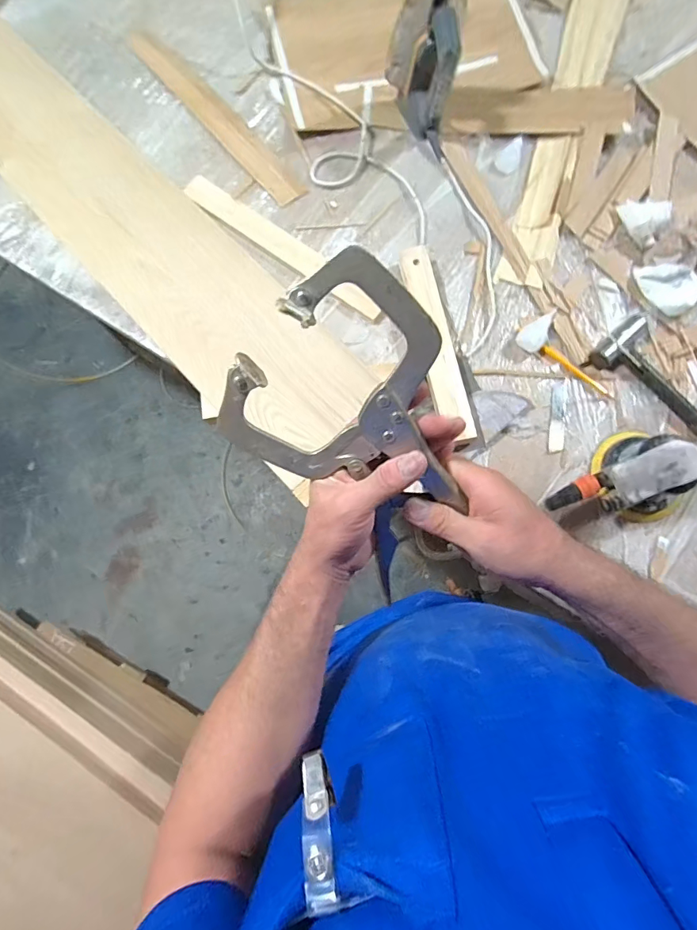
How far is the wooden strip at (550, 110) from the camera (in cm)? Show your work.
Endpoints: (444, 113), (635, 109)
True span: about 31.2 cm
Apparent span = sqrt((635 - 444)^2 + (113 - 109)^2) = 191 px
Focal length: about 450 px
Depth = focal length * true span / apparent span = 450 * 31.2 / 191 = 73.5 cm
